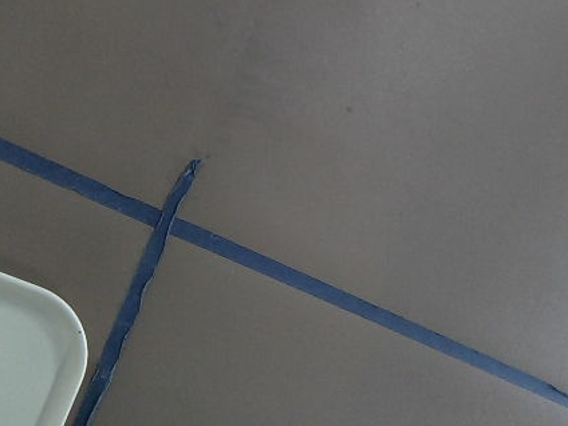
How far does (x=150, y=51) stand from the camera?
1.105 ft

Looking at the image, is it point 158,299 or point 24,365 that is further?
point 158,299

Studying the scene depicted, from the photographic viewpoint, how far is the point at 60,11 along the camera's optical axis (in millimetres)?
320

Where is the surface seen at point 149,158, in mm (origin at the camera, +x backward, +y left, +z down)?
(-330, 71, -29)

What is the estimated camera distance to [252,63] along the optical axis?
1.186ft

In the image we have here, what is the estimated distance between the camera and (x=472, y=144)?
422mm

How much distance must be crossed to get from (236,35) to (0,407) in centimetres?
23.1

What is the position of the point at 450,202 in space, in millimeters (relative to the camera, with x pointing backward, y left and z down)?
(-409, -109, -6)

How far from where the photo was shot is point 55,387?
0.291 m

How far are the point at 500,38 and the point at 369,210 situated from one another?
0.169 meters

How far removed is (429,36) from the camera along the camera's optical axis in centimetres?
41.8

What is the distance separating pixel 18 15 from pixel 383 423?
0.986ft

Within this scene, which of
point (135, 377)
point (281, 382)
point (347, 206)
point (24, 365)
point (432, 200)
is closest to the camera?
point (24, 365)

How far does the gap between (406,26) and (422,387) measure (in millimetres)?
231

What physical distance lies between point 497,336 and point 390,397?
9.1cm

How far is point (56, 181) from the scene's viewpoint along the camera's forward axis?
1.011 ft

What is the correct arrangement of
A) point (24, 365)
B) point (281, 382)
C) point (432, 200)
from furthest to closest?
point (432, 200) → point (281, 382) → point (24, 365)

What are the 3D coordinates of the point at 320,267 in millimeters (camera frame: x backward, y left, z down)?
(-364, -22, 32)

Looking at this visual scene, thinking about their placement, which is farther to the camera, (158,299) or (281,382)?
(281,382)

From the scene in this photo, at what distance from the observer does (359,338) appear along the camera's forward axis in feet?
1.209

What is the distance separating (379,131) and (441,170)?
51mm

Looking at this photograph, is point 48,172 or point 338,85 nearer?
point 48,172

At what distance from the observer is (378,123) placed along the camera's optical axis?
39.3 cm
